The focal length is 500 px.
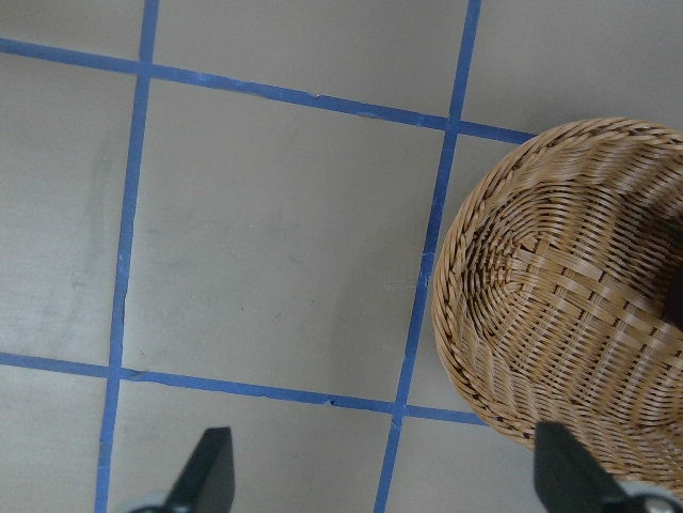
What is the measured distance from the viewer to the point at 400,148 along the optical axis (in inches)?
15.17

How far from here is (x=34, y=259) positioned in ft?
1.248

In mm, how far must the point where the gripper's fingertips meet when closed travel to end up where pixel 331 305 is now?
243

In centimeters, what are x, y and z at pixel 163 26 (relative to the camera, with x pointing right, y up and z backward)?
(-13.1, 16.7, -36.0)

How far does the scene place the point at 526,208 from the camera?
38.8 cm

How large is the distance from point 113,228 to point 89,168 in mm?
48

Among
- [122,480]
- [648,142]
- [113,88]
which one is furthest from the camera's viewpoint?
[122,480]

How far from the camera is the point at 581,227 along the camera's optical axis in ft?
1.300

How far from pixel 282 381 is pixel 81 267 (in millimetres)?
181

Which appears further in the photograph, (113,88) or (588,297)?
(588,297)

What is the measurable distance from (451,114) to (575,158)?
0.096m

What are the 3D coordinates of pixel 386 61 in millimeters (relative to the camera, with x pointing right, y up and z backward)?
(32, 147, -374)

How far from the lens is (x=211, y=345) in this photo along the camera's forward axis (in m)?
0.400

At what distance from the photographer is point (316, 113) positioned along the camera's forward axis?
1.236 ft

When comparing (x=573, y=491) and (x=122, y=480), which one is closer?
(x=573, y=491)

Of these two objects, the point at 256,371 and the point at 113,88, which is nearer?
the point at 113,88

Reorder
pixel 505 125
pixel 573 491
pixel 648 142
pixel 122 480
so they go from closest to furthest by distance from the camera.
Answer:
pixel 573 491 → pixel 648 142 → pixel 505 125 → pixel 122 480

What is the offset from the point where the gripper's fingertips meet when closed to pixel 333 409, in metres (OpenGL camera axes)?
(-0.020, -0.071, -0.257)

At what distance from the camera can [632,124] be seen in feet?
1.087

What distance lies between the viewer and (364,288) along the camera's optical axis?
40.1 cm

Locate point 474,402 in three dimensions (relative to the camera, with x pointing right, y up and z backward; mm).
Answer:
(92, -102, -348)

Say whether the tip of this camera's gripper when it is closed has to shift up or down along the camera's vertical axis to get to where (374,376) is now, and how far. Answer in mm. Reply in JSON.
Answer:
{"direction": "down", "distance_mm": 43}

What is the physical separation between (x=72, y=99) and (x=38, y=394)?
0.233 metres

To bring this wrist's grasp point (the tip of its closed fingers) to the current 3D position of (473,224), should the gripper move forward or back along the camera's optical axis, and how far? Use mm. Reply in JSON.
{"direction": "forward", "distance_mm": 168}

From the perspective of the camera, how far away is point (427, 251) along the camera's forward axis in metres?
0.400

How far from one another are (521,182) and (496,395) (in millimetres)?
159

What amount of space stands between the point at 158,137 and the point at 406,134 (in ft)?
0.615
